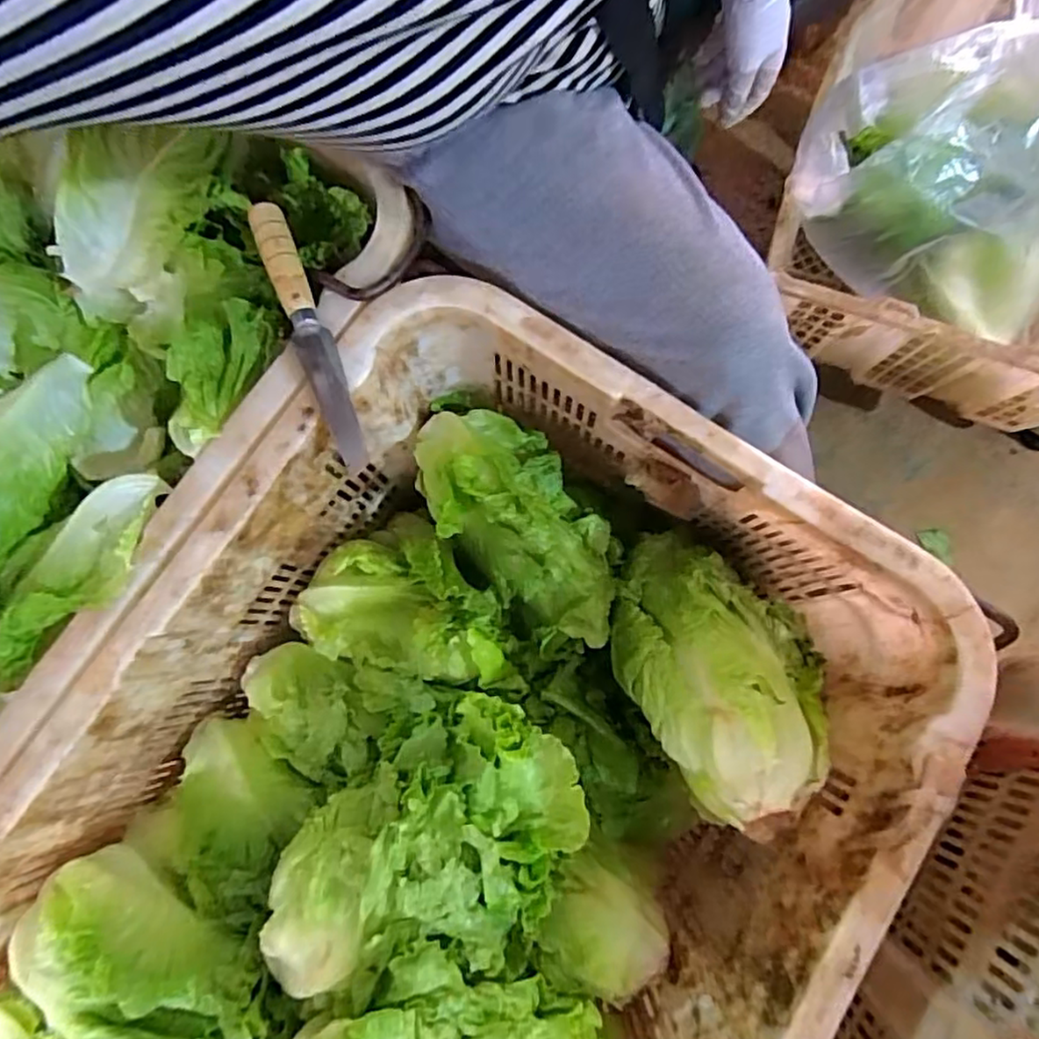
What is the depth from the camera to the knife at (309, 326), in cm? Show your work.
Opposite edges: (261, 202), (362, 471)
Physical size across the view ~ 19.7 cm
Size in pixels = sqrt((362 - 261)**2 + (471 - 202)**2) = 287 px
Focal length ~ 650 px
Depth = focal length * physical size / size in pixels = 650 * 19.7 / 287 = 44.6 cm
